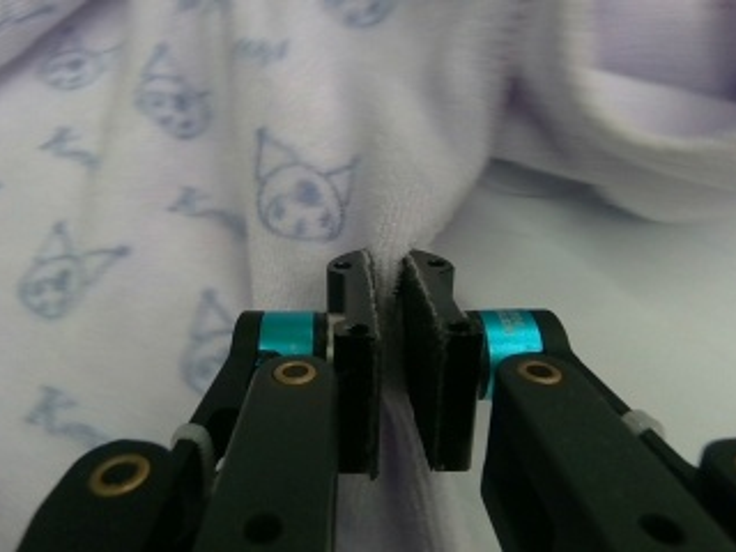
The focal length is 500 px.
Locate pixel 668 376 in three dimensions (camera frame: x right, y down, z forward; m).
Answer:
(0.068, 0.023, 0.117)

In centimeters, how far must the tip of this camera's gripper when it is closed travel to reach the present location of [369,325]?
3.5

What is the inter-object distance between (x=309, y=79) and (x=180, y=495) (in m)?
0.103

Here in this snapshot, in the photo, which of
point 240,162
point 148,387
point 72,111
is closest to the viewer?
point 148,387

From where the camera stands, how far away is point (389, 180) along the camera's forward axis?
0.353ft

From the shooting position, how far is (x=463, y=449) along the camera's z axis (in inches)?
3.14

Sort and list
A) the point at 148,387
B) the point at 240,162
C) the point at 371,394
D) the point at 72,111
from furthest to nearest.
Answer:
the point at 72,111 > the point at 240,162 > the point at 148,387 > the point at 371,394

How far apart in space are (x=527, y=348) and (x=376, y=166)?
0.053 metres

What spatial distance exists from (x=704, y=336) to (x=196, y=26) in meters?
0.168

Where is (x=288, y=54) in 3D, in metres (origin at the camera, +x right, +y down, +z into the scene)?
(-0.021, -0.058, 0.129)

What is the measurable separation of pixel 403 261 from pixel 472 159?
3.3cm

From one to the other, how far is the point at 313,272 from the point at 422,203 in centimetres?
2.7

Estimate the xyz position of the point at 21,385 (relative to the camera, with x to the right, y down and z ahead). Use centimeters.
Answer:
(-7.0, 2.2, 9.6)

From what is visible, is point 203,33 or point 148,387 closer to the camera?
point 148,387

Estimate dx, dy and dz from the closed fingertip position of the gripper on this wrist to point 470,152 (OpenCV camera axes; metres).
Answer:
(0.022, -0.034, 0.002)

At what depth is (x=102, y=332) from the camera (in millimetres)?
104

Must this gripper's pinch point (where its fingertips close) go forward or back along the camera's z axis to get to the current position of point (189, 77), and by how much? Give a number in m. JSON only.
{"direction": "forward", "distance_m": 0.031}

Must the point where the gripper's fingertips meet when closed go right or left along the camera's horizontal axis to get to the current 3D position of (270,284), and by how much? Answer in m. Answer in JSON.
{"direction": "left", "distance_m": 0.021}

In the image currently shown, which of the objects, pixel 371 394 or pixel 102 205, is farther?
pixel 102 205

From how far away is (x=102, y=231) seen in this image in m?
0.118

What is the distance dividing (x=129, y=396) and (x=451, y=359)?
0.215 feet

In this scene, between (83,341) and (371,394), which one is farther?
(83,341)

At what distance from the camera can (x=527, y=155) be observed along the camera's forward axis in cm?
11.7

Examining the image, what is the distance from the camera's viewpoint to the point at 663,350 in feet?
0.394

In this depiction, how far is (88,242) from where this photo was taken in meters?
0.116

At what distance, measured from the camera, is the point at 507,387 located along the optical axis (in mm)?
67

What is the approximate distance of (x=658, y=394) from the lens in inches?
4.54
